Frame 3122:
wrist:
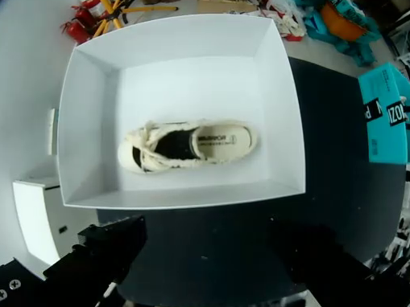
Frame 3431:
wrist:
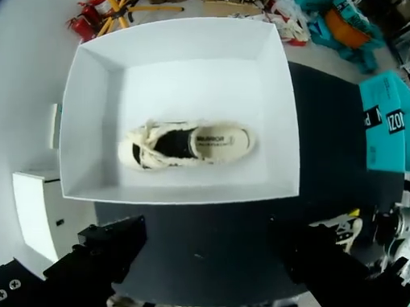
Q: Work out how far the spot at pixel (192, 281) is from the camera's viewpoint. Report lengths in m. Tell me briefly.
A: It's 0.340 meters away.
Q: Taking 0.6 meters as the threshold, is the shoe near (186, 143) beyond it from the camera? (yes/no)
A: no
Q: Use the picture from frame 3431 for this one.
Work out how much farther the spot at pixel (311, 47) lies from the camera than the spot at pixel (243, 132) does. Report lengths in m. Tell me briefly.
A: Roughly 0.814 meters.
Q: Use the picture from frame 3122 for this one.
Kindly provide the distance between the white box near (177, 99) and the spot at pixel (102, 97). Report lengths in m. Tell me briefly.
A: Roughly 0.191 meters in a straight line.
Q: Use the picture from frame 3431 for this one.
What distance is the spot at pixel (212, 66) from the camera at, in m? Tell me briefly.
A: Looks like 0.354 meters.
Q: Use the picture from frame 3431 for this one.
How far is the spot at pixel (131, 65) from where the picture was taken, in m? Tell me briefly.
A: Its depth is about 0.350 meters.
